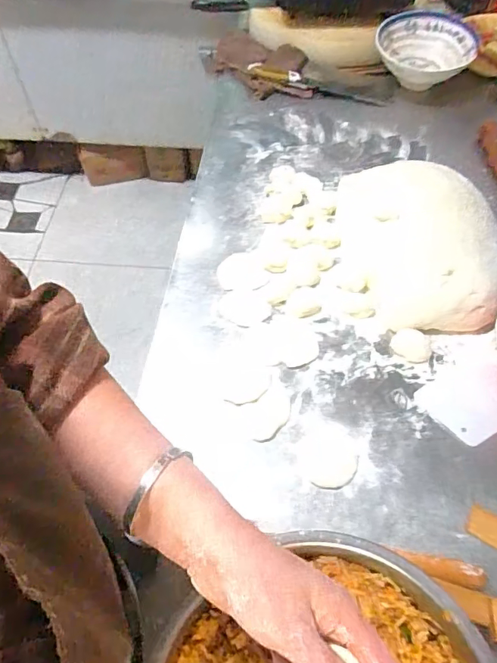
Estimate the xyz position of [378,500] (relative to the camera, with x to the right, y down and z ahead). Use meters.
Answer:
(0.152, 0.198, 0.542)

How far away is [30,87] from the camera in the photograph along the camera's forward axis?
170.7 centimetres

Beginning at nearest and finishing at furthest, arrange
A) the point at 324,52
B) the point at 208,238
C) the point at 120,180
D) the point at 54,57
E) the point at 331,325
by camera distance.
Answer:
the point at 331,325, the point at 208,238, the point at 324,52, the point at 54,57, the point at 120,180

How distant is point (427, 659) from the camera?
15.73 inches

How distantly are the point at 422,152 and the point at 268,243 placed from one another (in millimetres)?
381

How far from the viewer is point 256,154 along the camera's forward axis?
0.891 metres

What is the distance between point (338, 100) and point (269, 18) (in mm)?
276

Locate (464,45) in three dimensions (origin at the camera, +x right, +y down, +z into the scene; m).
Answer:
(0.447, -0.589, 1.011)

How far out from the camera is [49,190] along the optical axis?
2051 mm

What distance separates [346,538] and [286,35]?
104.9 centimetres

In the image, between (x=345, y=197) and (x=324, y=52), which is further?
(x=324, y=52)

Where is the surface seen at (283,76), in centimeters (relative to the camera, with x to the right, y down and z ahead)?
(7.1, -52.1, 99.3)

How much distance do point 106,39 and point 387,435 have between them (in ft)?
5.205

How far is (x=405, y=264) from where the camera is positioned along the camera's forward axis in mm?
690

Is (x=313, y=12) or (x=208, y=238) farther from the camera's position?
(x=313, y=12)

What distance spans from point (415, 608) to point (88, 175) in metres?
2.023

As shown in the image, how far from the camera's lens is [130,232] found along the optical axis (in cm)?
189.4

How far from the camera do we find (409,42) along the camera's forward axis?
3.380ft

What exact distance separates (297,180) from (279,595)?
72.8 centimetres

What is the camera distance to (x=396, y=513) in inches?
21.01

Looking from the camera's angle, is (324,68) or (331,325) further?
(324,68)

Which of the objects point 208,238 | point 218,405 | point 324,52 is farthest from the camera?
point 324,52

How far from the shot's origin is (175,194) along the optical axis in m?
1.976
